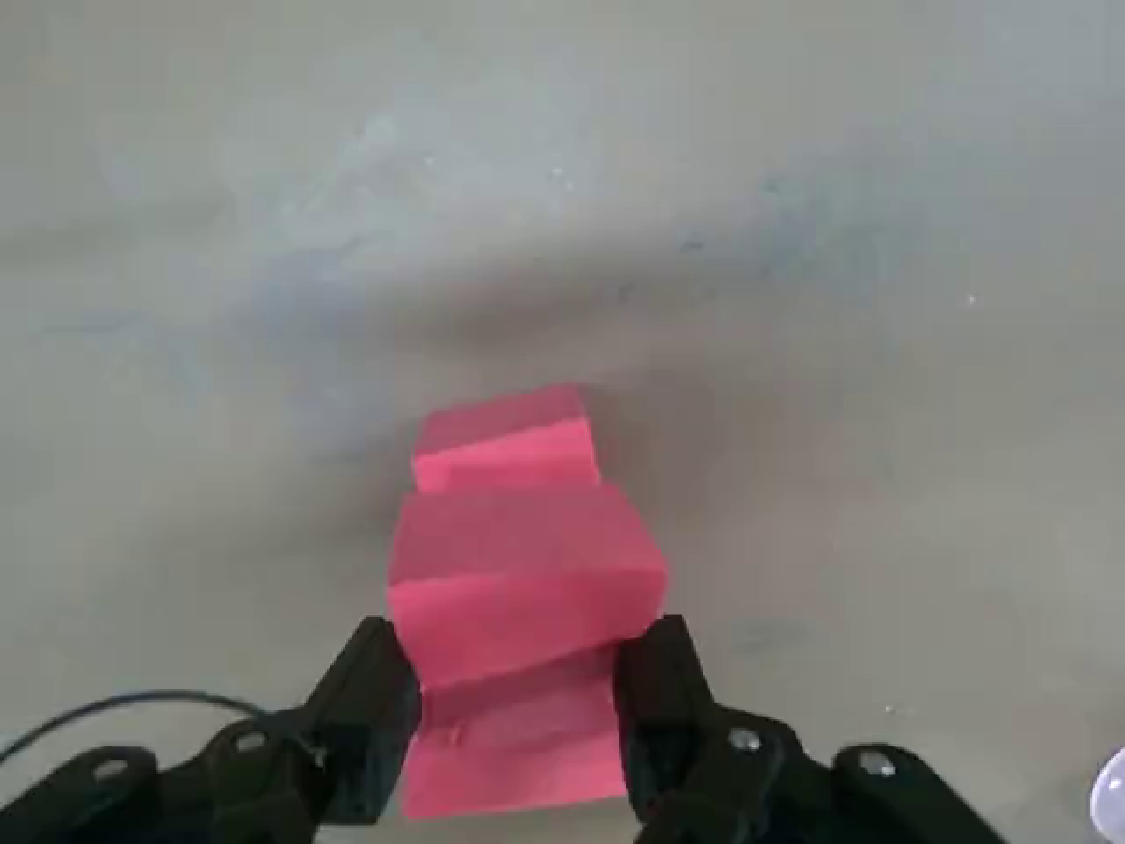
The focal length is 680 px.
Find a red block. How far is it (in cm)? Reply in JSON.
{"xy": [529, 438], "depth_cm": 23.2}
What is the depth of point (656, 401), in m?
0.295
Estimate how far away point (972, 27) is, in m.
0.269
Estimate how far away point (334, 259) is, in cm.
26.6
